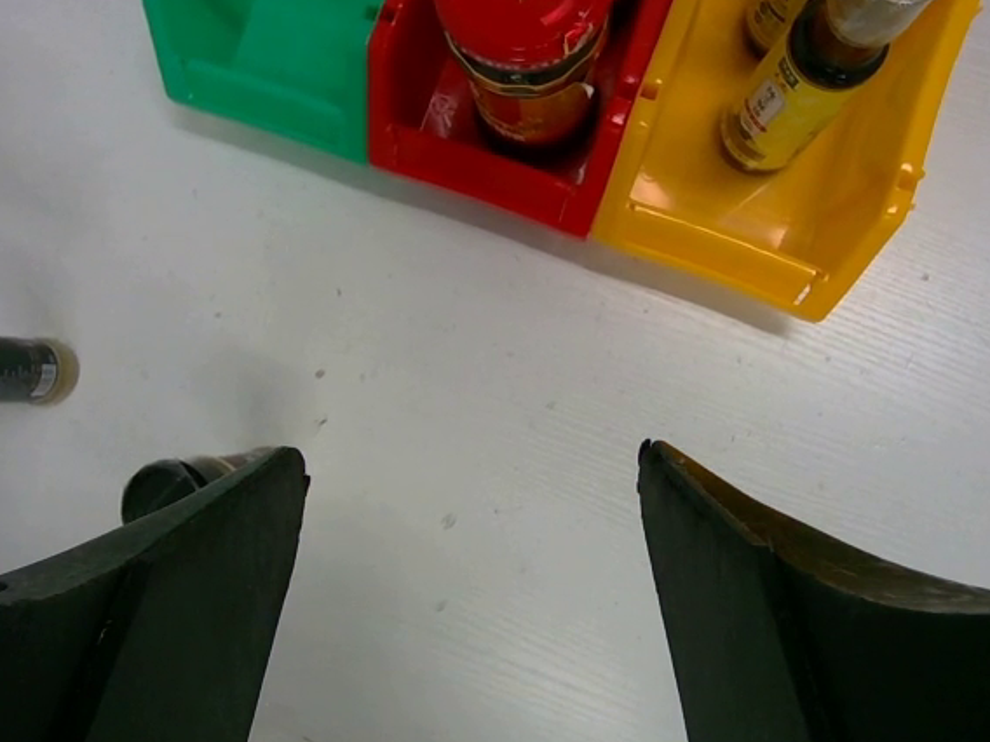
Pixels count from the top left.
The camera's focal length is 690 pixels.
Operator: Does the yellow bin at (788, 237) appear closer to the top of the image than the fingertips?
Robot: yes
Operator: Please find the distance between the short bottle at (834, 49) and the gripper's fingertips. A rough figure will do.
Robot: about 21 centimeters
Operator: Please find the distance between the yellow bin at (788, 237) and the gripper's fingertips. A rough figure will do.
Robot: about 27 centimeters
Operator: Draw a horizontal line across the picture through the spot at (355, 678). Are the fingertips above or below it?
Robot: above
